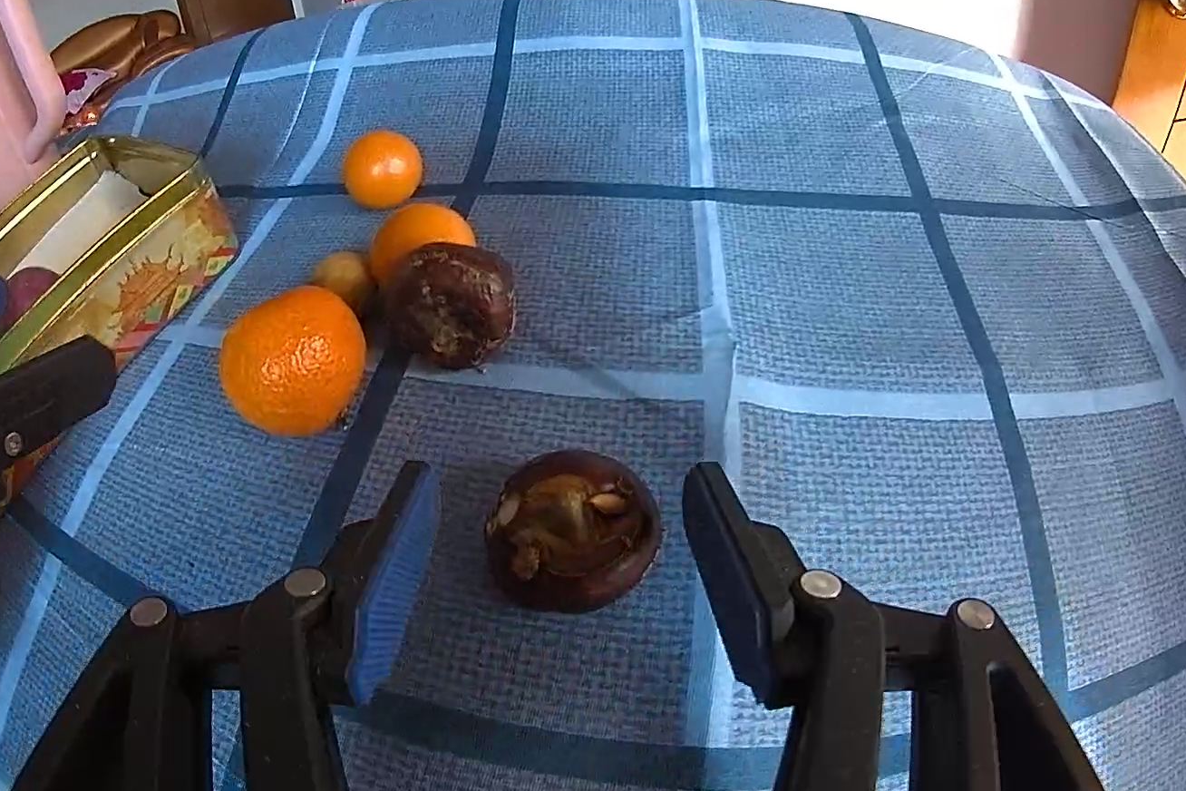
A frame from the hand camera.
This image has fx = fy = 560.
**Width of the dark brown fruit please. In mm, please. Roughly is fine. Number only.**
40

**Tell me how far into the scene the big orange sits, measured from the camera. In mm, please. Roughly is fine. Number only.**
139

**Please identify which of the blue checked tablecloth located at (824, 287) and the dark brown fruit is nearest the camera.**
dark brown fruit

